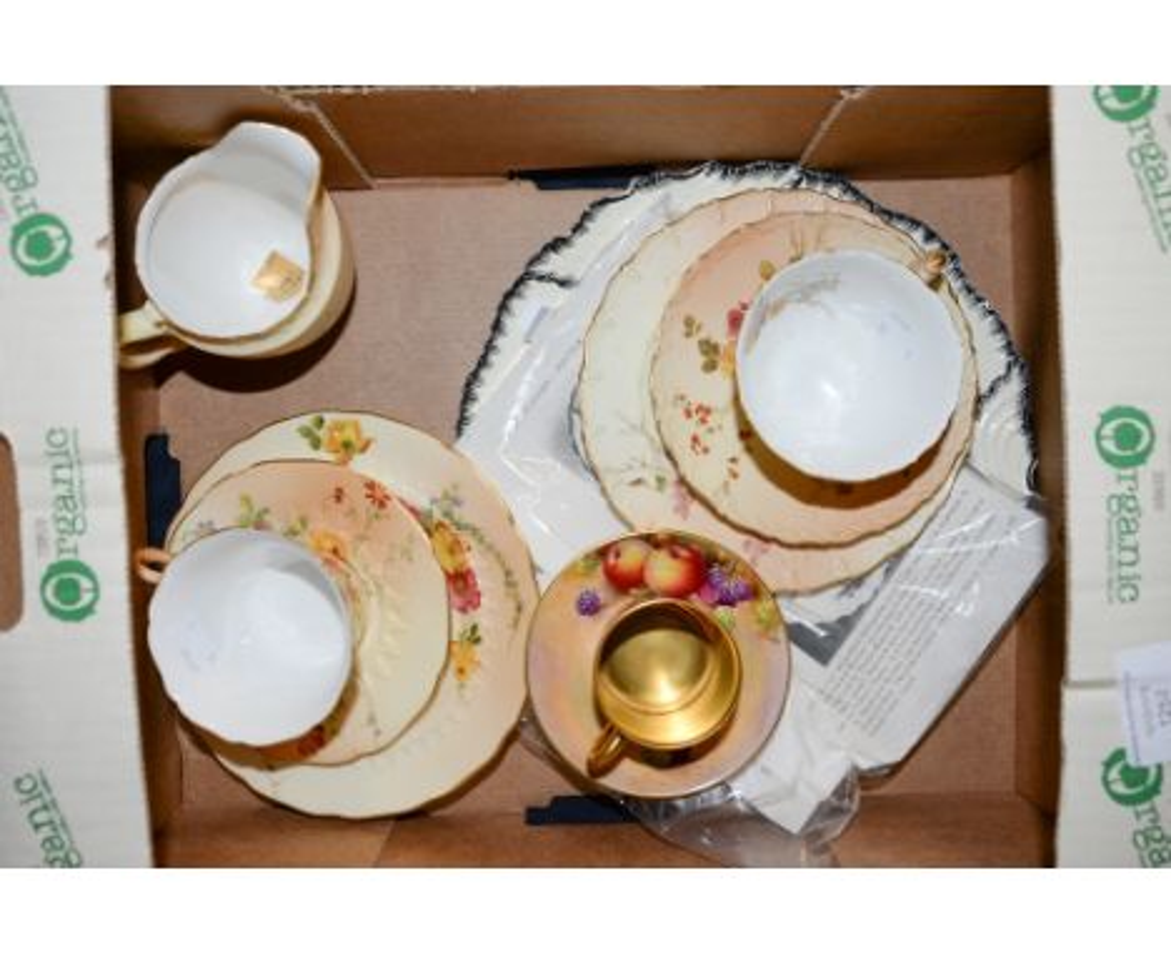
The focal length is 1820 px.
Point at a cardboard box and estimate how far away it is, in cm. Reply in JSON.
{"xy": [436, 336], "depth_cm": 81.9}
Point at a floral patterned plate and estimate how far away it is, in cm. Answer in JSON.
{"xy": [471, 601], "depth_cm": 77.2}
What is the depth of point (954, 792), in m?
0.811
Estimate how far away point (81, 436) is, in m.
0.673
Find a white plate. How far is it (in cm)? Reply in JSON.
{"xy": [559, 329], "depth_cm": 79.5}
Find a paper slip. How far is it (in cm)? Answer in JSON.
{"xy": [899, 649], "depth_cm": 79.3}
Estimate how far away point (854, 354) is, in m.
0.765
